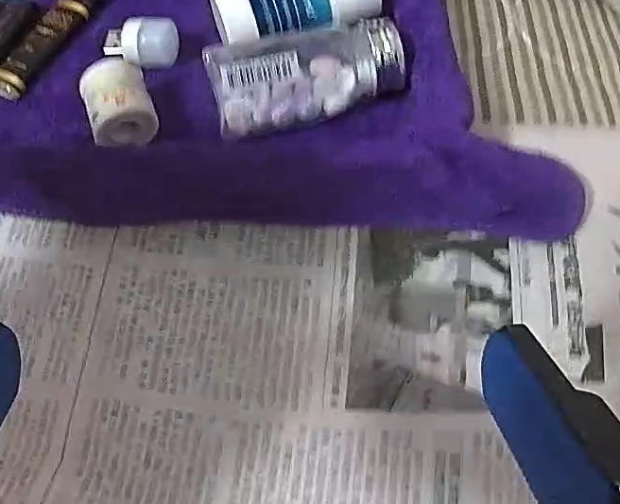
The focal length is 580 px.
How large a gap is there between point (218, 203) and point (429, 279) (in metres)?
0.085

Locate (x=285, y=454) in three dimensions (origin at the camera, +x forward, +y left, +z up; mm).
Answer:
(191, 7, -70)

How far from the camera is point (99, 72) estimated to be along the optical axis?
8.93 inches

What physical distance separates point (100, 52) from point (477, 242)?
0.204 metres

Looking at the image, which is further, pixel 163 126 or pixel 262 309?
pixel 163 126

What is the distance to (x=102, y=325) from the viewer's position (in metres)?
0.214

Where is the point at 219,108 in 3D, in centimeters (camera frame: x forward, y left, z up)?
(22.8, 3.6, 5.8)

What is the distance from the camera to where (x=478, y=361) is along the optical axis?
20.1cm

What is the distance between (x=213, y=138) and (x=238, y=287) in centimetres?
6.8

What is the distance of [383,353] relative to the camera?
0.205 metres

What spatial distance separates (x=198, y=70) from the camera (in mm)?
261

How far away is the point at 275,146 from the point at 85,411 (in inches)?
4.74

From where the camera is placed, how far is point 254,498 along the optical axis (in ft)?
0.603

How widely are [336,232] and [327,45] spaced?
0.243 ft

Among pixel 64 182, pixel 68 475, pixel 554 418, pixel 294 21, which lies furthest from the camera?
pixel 294 21

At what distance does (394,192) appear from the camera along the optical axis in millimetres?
206

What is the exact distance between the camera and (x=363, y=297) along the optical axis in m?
0.215

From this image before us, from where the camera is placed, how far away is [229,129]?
0.776 ft

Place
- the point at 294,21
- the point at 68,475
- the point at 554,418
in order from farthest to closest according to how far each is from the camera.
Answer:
the point at 294,21 → the point at 68,475 → the point at 554,418

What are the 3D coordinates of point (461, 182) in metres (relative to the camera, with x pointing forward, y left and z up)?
(0.199, -0.054, 0.023)

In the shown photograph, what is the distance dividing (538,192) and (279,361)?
0.111 meters

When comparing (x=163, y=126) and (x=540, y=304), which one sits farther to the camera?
(x=163, y=126)

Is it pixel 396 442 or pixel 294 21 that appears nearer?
pixel 396 442
